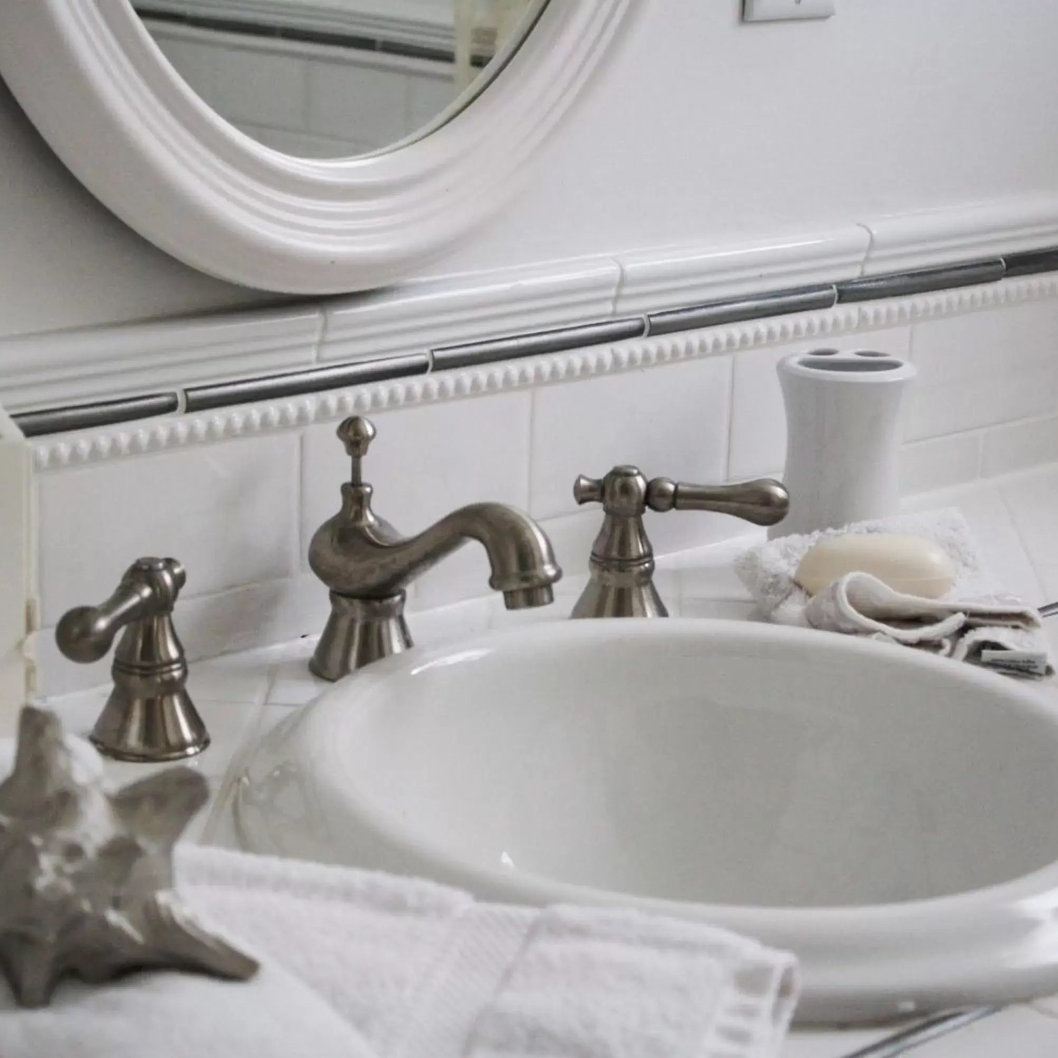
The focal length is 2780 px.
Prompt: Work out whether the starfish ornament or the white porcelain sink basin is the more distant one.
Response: The white porcelain sink basin.

